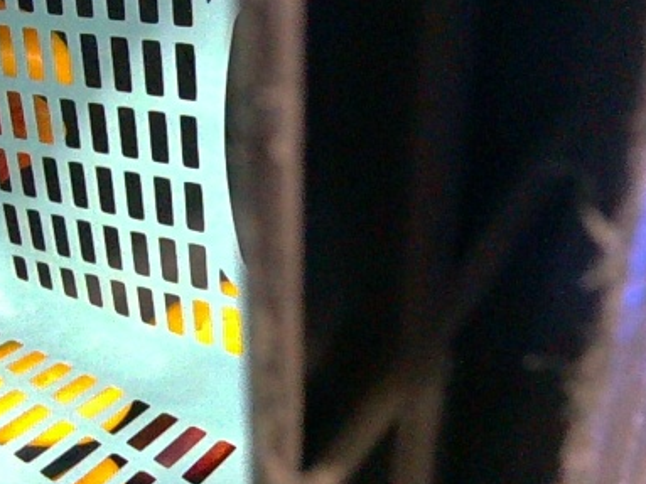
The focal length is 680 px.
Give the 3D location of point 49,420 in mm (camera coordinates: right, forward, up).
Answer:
(-113, 285, -74)

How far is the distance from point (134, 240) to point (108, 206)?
0.018m

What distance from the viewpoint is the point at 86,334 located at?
0.324 m

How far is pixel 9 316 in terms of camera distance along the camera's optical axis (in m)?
0.339

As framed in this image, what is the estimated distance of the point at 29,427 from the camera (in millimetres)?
282

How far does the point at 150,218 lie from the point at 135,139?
1.37 inches

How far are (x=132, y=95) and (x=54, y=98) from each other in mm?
59

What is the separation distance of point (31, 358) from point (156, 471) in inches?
3.80

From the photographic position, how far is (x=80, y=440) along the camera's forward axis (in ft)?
0.901

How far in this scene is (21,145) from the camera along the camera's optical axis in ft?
1.008

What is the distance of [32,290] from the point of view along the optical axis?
33.7cm

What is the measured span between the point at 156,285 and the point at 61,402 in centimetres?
6.3

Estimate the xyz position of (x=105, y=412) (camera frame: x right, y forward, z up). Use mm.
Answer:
(-91, 288, -72)

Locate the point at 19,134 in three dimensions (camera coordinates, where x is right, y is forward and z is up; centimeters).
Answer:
(-13.4, 30.5, 4.8)

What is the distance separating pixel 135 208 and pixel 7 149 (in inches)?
2.73

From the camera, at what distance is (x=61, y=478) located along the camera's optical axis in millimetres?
260

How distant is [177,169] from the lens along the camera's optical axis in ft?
0.913

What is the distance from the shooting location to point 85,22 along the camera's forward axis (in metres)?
0.257
